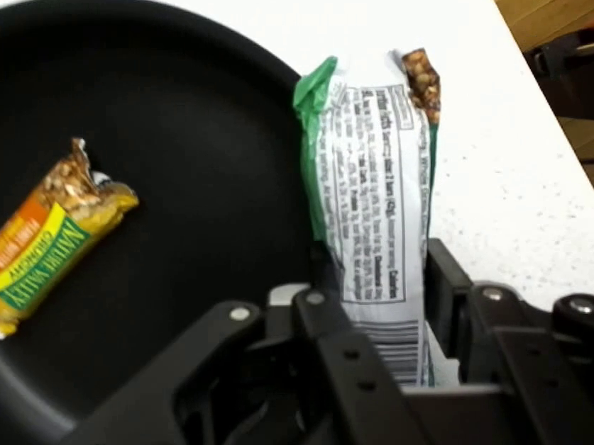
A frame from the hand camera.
**If I'm looking through this camera, how far away is the spot at pixel (x=55, y=0)? Measure in cm.**
Around 21.3 cm.

**What's the z-distance of the black frying pan at pixel (x=191, y=110) from the camera? Measure in cm.**
Around 27.1 cm.

**The spot at pixel (x=462, y=161) — depth? Measure in cm.**
Around 27.7 cm.

**Estimate how far from the lens the spot at pixel (x=492, y=252) is. Measure in cm.**
Around 28.7 cm.

**What is the distance between the camera and the spot at pixel (x=156, y=79)? Measure in cm.**
Around 26.5 cm.

**What's the depth to the spot at pixel (x=66, y=111)? Measure in cm.**
Around 27.3 cm.

